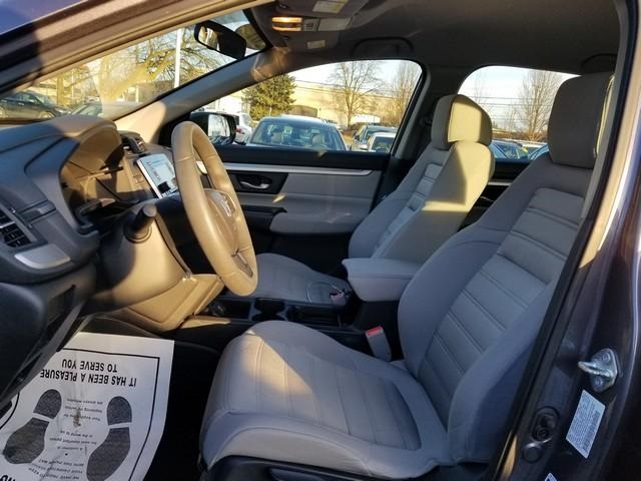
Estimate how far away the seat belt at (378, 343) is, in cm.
128.8
